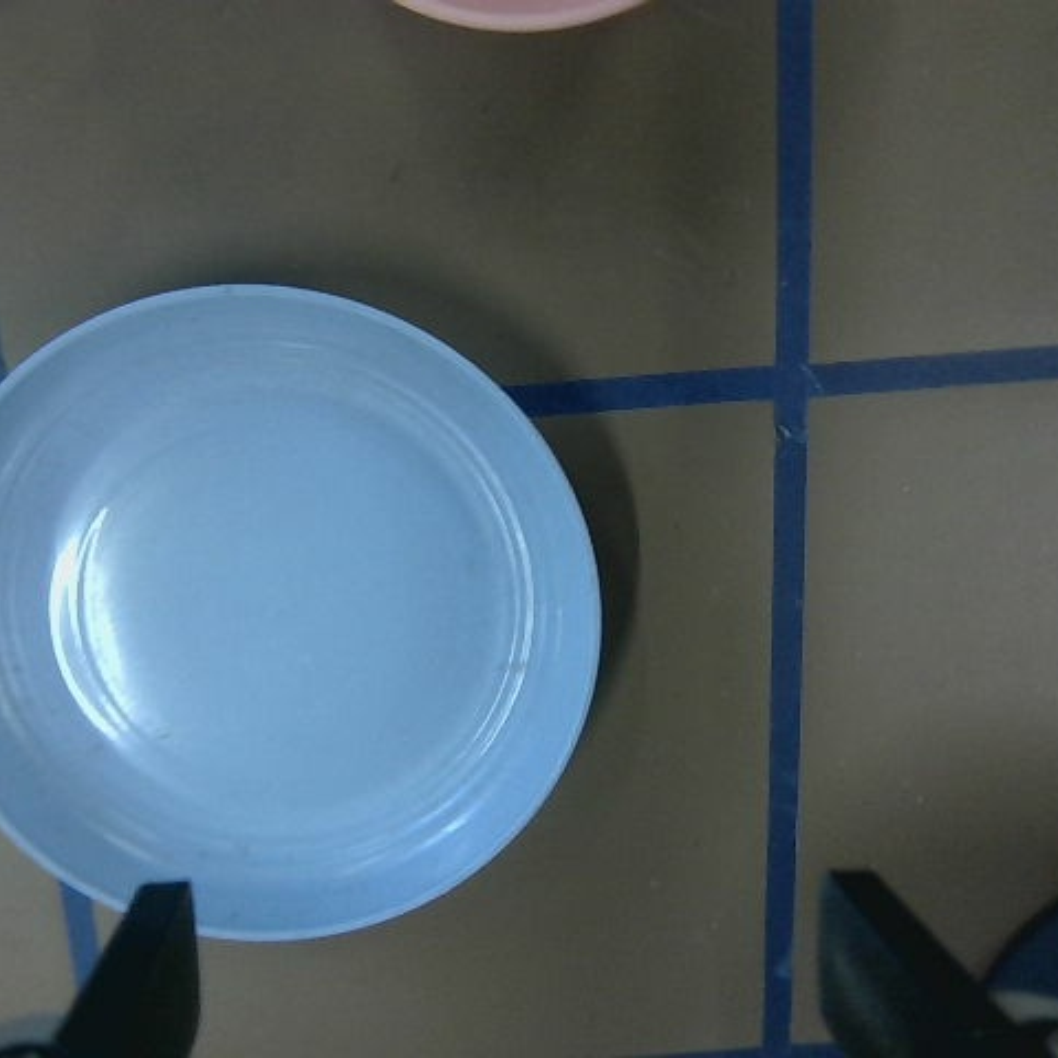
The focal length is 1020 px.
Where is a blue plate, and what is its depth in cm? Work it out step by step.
Pixel: (256, 618)
Opposite edges: (255, 287), (255, 937)
Size in pixels = 937 - 287 = 650 px
True size ≈ 20.0 cm
Distance from the camera = focal length × true size / size in pixels = 1020 × 20.0 / 650 = 31.4 cm
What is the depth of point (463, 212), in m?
0.293
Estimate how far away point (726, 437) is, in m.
0.309
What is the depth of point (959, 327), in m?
0.302
